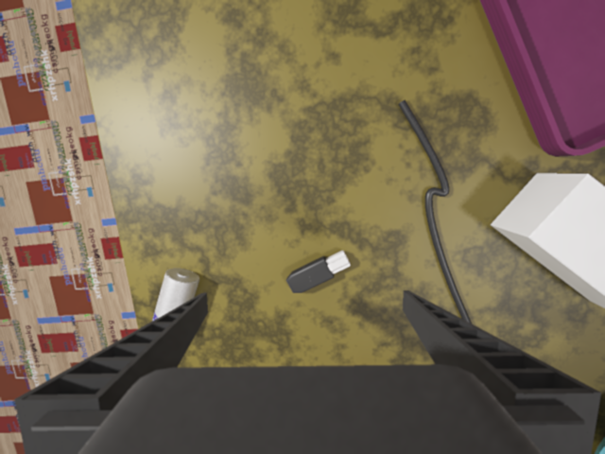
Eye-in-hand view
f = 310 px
- the box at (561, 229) relative to gripper: 5.9 inches right, then 1.4 inches up, then 0.9 inches forward
- wrist-cam TCP alignment to the tray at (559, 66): 6.7 inches right, then 5.4 inches up
- the battery sideways distance from gripper: 3.9 inches left
- finger-to-plug gap: 2.9 inches
- finger-to-pixel (247, 179) gap: 4.7 inches
